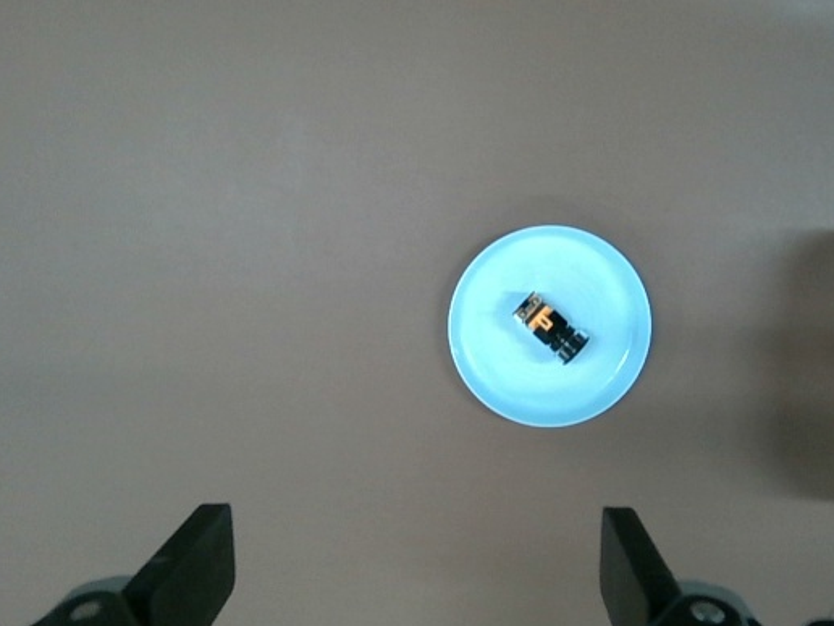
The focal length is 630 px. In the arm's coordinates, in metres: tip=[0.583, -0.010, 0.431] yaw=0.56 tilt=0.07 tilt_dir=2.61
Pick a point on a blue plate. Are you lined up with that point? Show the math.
Blue plate: pixel (585, 280)
Where the gripper would land: (460, 358)
Error right in the image ~ 0.118 m
Error up in the image ~ 0.070 m
Image right, in the arm's axes = (cos(yaw), sin(yaw)) = (cos(0.56), sin(0.56)) = (0.847, 0.531)
Image up, in the arm's axes = (-sin(yaw), cos(yaw)) = (-0.531, 0.847)
Move = error right * image right + error up * image up = 0.118 * (0.847, 0.531) + 0.070 * (-0.531, 0.847) = (0.063, 0.122) m
New position = tip + move = (0.583, -0.010) + (0.063, 0.122) = (0.646, 0.112) m
Distance to move = sqrt(0.063**2 + 0.122**2) = 0.137 m
Lined up (within 0.02 m)? 0.137 >= 0.02, so no
